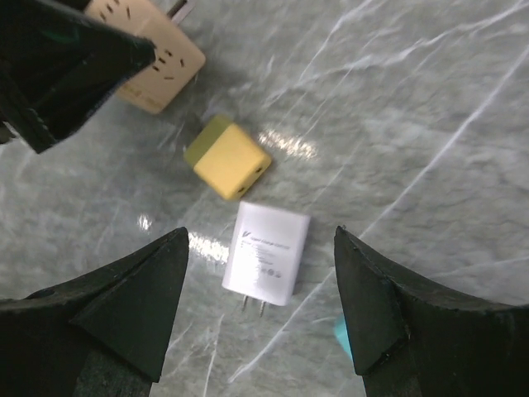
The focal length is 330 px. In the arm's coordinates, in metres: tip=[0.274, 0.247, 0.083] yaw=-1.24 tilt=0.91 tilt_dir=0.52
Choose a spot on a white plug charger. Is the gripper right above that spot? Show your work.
White plug charger: at (266, 252)
Going straight down, the gripper lands at: (284, 227)
Gap right in the picture ≈ -0.011 m
Gap up in the picture ≈ -0.016 m
Picture right, in the arm's axes = (cos(yaw), sin(yaw)) = (cos(-1.24), sin(-1.24)) = (0.325, -0.946)
Picture up, in the arm's axes = (-sin(yaw), cos(yaw)) = (0.946, 0.325)
Move = gap right × picture right + gap up × picture up = -0.011 × (0.325, -0.946) + (-0.016) × (0.946, 0.325) = (-0.019, 0.005) m
New position = tip + move = (0.274, 0.247) + (-0.019, 0.005) = (0.255, 0.252) m
Length of the move = √((-0.019)² + 0.005²) = 0.01965 m
Lined up (within 0.02 m)? 0.01965 < 0.02, so yes
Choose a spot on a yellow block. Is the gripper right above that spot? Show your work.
Yellow block: at (229, 159)
Going straight down, the gripper lands at: (284, 227)
Gap right in the picture ≈ -0.036 m
Gap up in the picture ≈ 0.043 m
Picture right, in the arm's axes = (cos(yaw), sin(yaw)) = (cos(-1.24), sin(-1.24)) = (0.325, -0.946)
Picture up, in the arm's axes = (-sin(yaw), cos(yaw)) = (0.946, 0.325)
Move = gap right × picture right + gap up × picture up = -0.036 × (0.325, -0.946) + 0.043 × (0.946, 0.325) = (0.029, 0.048) m
New position = tip + move = (0.274, 0.247) + (0.029, 0.048) = (0.303, 0.295) m
Length of the move = √(0.029² + 0.048²) = 0.056 m
Lined up (within 0.02 m)? 0.056 ≥ 0.02, so no
